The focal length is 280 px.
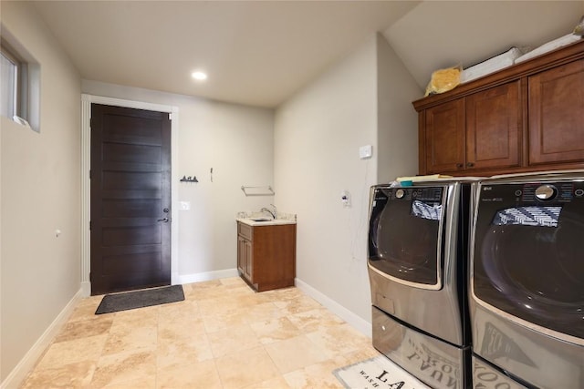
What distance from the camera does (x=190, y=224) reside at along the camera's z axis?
378 centimetres

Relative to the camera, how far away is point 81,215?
10.6 ft

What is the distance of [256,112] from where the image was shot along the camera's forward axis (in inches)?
165

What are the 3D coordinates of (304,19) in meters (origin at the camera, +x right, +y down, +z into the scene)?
(0.10, -1.36, 2.14)

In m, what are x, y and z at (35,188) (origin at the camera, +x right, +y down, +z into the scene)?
(-1.90, -0.05, 2.05)

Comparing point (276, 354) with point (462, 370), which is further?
point (276, 354)

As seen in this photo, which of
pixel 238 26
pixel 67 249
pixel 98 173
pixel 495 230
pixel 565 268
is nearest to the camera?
pixel 565 268

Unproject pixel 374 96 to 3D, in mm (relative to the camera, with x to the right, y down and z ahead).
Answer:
(692, -825, 2318)

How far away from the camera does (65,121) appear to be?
2.70 m

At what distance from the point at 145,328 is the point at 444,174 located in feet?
9.64

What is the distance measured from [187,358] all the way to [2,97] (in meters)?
2.24

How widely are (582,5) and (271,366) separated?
9.78 feet

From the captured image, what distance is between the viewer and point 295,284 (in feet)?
11.9

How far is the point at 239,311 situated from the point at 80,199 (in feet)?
7.39

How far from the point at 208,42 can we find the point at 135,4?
1.98 feet

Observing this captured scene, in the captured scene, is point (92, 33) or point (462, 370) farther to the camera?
point (92, 33)

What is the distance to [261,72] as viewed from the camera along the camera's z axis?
3027mm

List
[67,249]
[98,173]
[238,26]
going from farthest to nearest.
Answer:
[98,173] > [67,249] > [238,26]

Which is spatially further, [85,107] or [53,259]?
[85,107]

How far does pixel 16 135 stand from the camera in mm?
1771

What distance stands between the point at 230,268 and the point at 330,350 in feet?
7.29

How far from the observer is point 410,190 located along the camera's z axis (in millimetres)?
1807

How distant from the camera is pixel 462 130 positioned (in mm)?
2135
